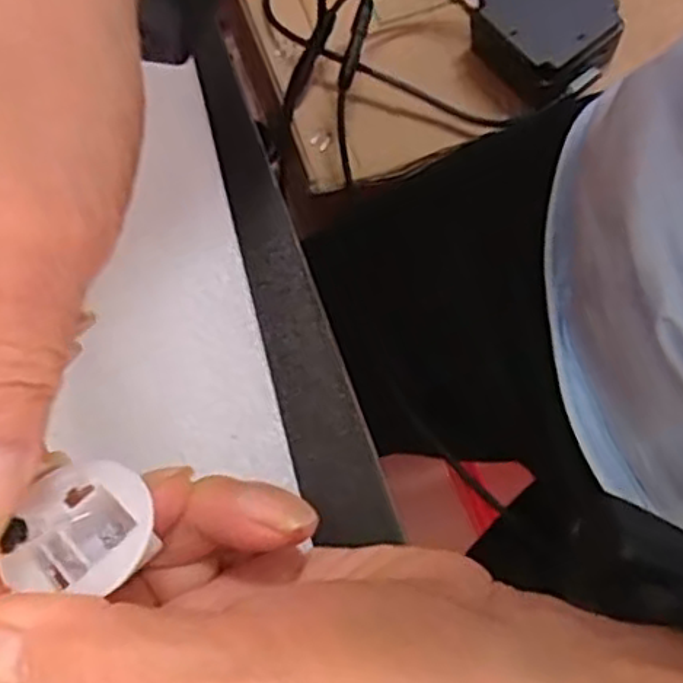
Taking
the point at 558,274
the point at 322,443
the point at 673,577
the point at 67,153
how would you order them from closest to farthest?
the point at 67,153 → the point at 673,577 → the point at 322,443 → the point at 558,274

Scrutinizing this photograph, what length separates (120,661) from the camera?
160 mm

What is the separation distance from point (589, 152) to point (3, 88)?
30.9cm

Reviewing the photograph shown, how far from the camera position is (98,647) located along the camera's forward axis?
0.16 m

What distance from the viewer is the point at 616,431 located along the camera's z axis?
0.38m

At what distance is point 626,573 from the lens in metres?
0.24

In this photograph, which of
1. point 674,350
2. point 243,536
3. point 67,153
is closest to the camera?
point 67,153

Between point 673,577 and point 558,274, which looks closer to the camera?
point 673,577

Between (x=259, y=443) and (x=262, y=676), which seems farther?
(x=259, y=443)

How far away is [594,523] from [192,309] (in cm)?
14.4

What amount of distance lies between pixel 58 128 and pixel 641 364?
0.883ft

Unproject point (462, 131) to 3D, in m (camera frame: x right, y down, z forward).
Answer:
(0.086, -0.148, 0.590)

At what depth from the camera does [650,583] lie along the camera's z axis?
0.24 meters

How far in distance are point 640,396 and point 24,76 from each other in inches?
11.26

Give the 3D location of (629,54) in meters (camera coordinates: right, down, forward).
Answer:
(0.209, -0.207, 0.595)

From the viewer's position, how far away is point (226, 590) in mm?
209

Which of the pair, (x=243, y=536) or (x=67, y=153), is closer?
(x=67, y=153)

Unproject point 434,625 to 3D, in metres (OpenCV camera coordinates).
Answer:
(0.020, 0.060, 0.174)

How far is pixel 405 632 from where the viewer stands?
0.17m

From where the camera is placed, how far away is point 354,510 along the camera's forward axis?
35.5 centimetres

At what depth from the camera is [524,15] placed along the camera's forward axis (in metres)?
0.55

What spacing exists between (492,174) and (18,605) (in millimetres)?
464

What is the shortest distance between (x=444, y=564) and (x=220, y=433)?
0.08 metres
